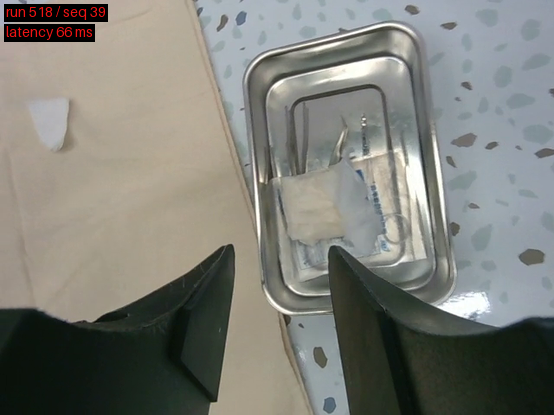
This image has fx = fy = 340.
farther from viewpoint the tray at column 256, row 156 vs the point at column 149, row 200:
The point at column 149, row 200
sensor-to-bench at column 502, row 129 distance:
29.6cm
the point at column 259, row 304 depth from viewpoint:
34.1cm
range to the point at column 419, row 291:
30.2cm
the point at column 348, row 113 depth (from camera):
33.1cm
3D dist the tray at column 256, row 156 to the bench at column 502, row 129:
22.0cm
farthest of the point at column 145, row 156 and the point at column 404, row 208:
The point at column 145, row 156
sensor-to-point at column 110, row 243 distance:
38.9cm
